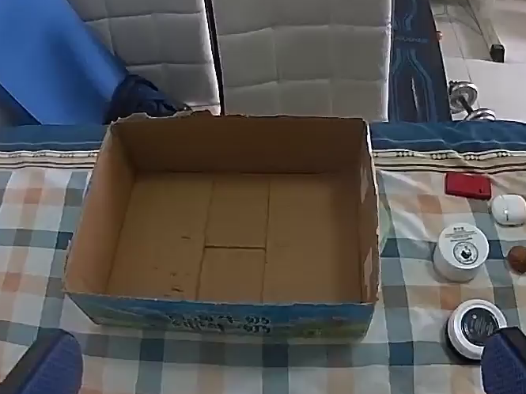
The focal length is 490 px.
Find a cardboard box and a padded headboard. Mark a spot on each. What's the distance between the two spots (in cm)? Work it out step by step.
Cardboard box: at (222, 224), depth ≈ 64.3 cm
Padded headboard: at (301, 24), depth ≈ 99.8 cm
Offset across the image ≈ 41.7 cm
Depth offset = 99.8 - 64.3 = 35.5 cm
Total distance = √(offset across the image² + depth offset²) = √(41.7² + 35.5²) = 54.8 cm
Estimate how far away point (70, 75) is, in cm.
101.1
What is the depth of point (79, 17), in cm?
108.5
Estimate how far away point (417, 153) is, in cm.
69.6
